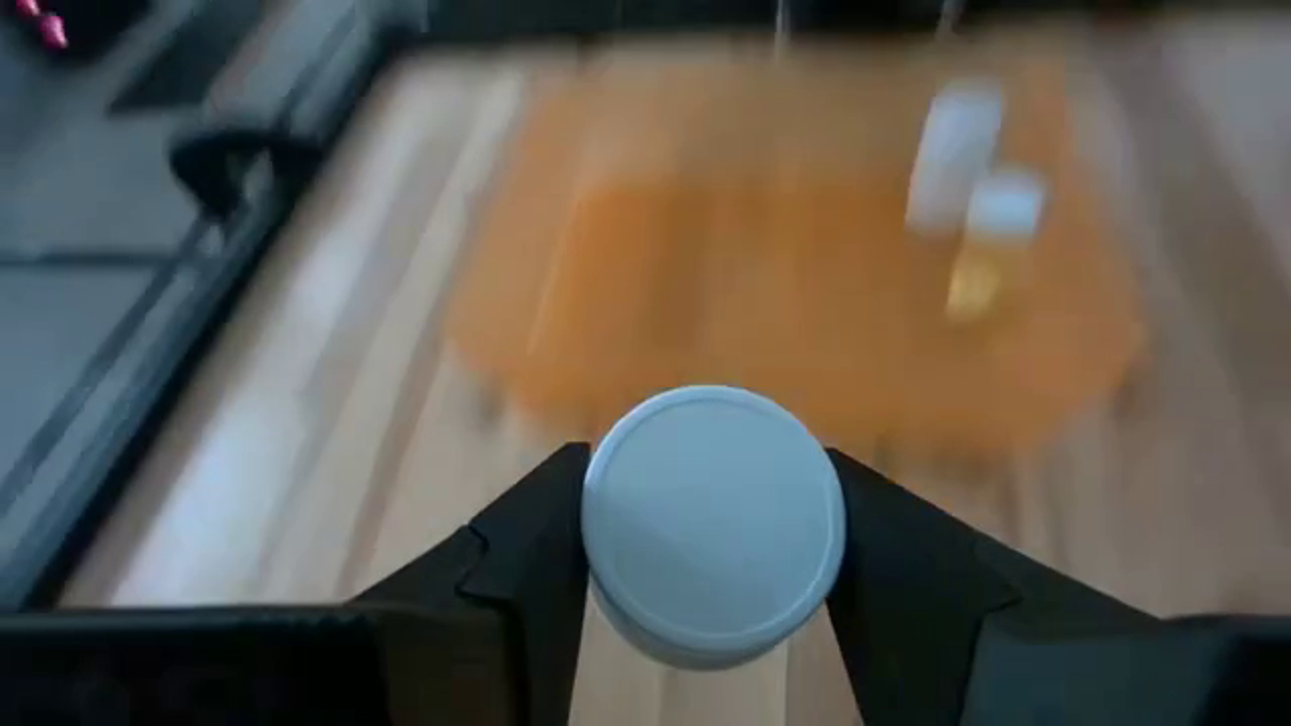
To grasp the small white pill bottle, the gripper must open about 3.6 cm.
